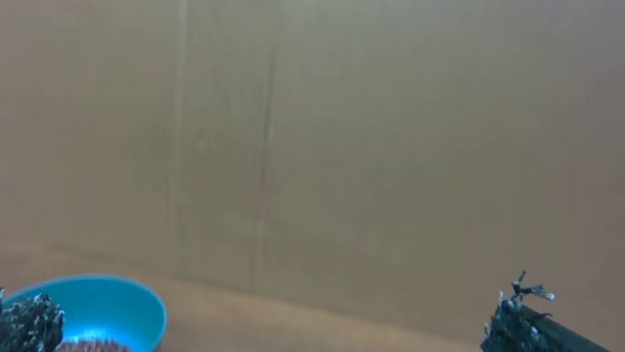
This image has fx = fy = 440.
**Depth of the spot at pixel (125, 167) from the viewer (centimeters)? No need to be exact.**
about 66 cm

**Along the viewing direction, how far away is the spot at pixel (519, 130) (centimeters)? No need to be exact.**
about 54 cm

**Please tell me the depth of the spot at pixel (593, 190) as seen from the camera. Report lengths in centimeters. No need to be exact.**
about 54 cm

**Depth estimate for the spot at pixel (287, 279), please. Report lengths in centimeters. No need to be exact.**
about 65 cm

**is the spot at pixel (79, 96) closer than 90 cm to the camera**
yes

